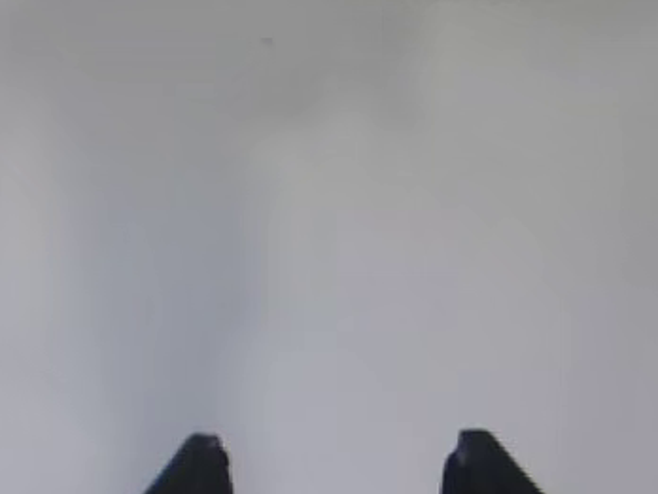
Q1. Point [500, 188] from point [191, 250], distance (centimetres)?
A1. Going straight from point [500, 188] to point [191, 250] covers 13.0cm.

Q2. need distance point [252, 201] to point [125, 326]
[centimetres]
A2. The 3D distance between point [252, 201] and point [125, 326] comes to 7.2cm.

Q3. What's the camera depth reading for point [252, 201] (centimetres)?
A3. From where the picture was taken, point [252, 201] is about 38.2cm away.

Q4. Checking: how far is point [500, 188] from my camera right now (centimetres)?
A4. Point [500, 188] has a depth from the camera of 38.7cm.

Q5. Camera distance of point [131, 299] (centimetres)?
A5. The distance from the camera to point [131, 299] is 37.7cm.

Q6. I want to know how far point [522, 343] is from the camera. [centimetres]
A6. Seen from the camera, point [522, 343] lies at a depth of 38.1cm.

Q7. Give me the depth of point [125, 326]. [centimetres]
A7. The camera is separated from point [125, 326] by 37.6cm.

